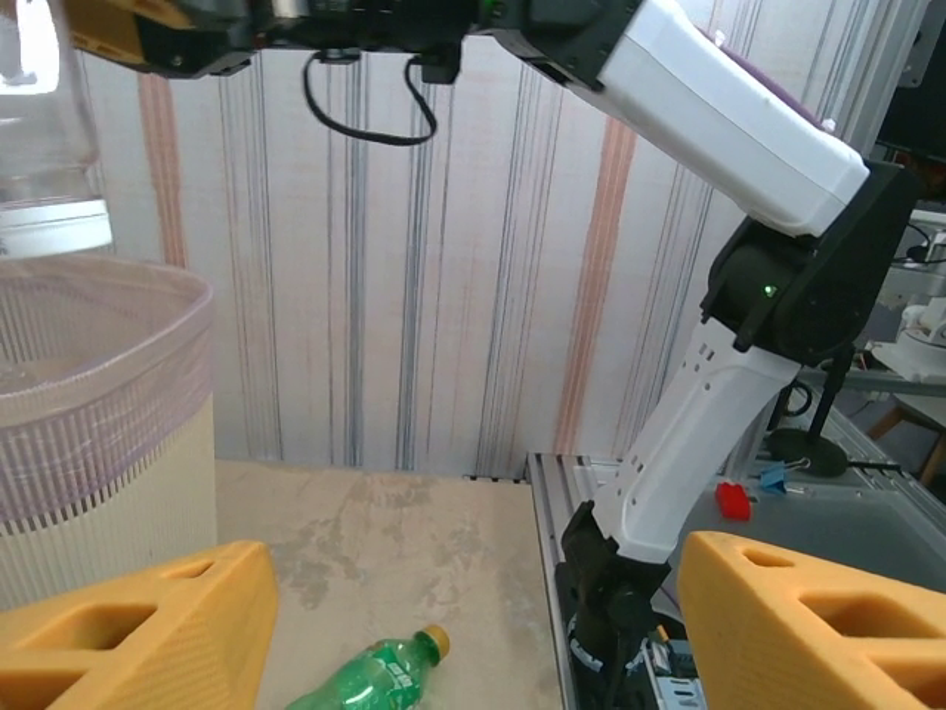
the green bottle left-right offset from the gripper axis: left: 6.5 centimeters
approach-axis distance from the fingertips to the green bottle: 22.0 centimeters
